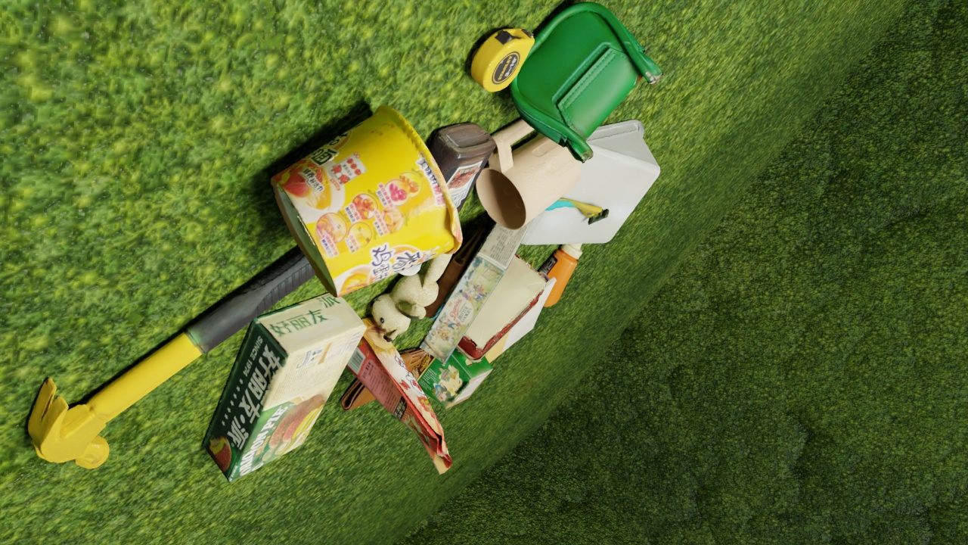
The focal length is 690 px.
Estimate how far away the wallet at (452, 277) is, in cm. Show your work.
Edges: (482, 225), (425, 316)
Real span ≈ 14.5 cm
Span in the image = √((482 - 425)² + (316 - 225)²) = 107 px
Distance = focal length · real span / span in the image = 690 · 14.5 / 107 = 93.5 cm
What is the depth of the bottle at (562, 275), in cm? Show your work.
Edges: (576, 244), (544, 306)
Real span ≈ 13.5 cm
Span in the image = √((576 - 544)² + (306 - 244)²) = 70 px
Distance = focal length · real span / span in the image = 690 · 13.5 / 70 = 133.1 cm
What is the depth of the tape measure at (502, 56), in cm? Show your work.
Edges: (520, 28), (485, 90)
Real span ≈ 6.6 cm
Span in the image = √((520 - 485)² + (90 - 28)²) = 71 px
Distance = focal length · real span / span in the image = 690 · 6.6 / 71 = 64.1 cm
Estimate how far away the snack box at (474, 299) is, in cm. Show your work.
Edges: (523, 225), (435, 357)
Real span ≈ 21.5 cm
Span in the image = √((523 - 435)² + (357 - 225)²) = 159 px
Distance = focal length · real span / span in the image = 690 · 21.5 / 159 = 93.3 cm
